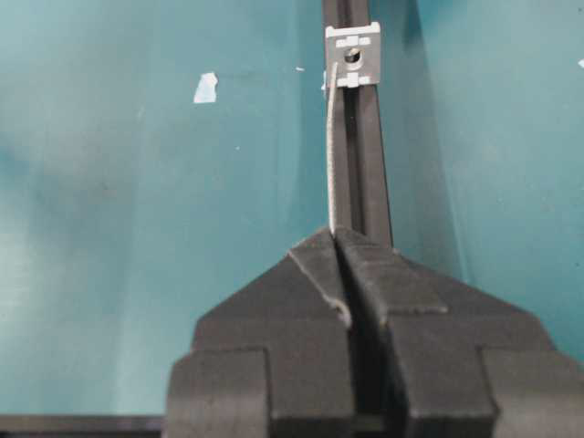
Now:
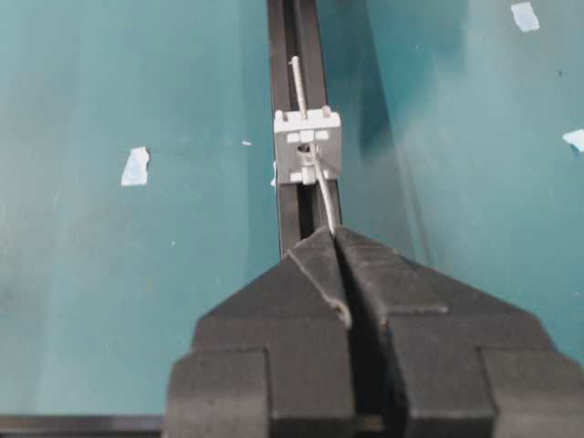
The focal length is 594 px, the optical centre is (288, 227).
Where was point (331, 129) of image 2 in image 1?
[372, 34]
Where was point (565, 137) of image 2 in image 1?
[583, 61]
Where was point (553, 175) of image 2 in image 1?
[570, 93]
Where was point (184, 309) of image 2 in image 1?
[247, 200]
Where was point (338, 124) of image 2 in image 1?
[377, 30]
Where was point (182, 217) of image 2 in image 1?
[245, 129]
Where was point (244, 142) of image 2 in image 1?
[297, 68]
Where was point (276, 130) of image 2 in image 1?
[327, 36]
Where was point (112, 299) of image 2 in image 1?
[188, 192]
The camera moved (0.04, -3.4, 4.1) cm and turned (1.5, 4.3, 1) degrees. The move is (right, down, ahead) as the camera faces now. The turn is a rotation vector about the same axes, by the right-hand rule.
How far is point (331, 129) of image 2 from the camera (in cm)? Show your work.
In image 1: (372, 34)
Lens distortion: small
With the camera's turn undone = (372, 34) rotated by (-1.5, -4.3, -1) degrees = (323, 51)
Shift in y = 51 - 129 = -78 px
Pixels from centre = 51 - 227 = -176 px
Depth = (focal length * move down - pixels from centre * move ahead) / shift = (594 * (-3.4) - (-176) * 4.1) / (-78) = (-2019.6 - (-721.6)) / (-78) = -1298 / (-78) = 16.6 cm
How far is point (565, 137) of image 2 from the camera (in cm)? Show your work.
In image 1: (583, 61)
Lens distortion: small
With the camera's turn undone = (583, 61) rotated by (-1.5, -4.3, -1) degrees = (525, 78)
Shift in y = 78 - 137 = -59 px
Pixels from centre = 78 - 227 = -149 px
Depth = (focal length * move down - pixels from centre * move ahead) / shift = (594 * (-3.4) - (-149) * 4.1) / (-59) = (-2019.6 - (-610.9)) / (-59) = -1408.7 / (-59) = 23.9 cm
